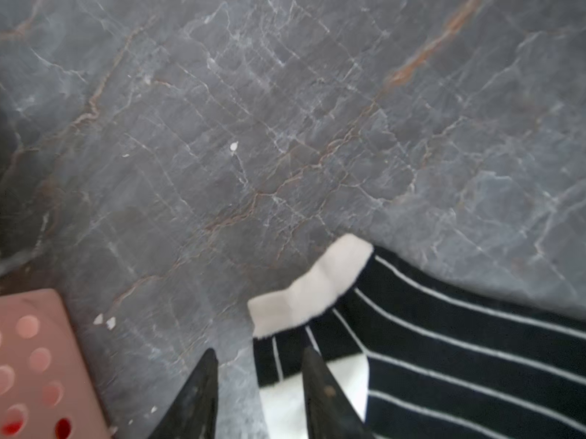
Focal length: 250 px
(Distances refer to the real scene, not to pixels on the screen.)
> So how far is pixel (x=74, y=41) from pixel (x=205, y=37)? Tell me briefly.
Estimated: 2.9 in.
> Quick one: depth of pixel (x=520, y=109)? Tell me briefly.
Depth: 4.9 in.
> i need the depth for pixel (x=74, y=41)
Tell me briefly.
The depth is 4.8 in.
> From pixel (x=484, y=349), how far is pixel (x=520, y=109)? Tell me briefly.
Estimated: 4.0 in.
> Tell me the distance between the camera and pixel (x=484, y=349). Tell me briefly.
It's 4.6 in away.
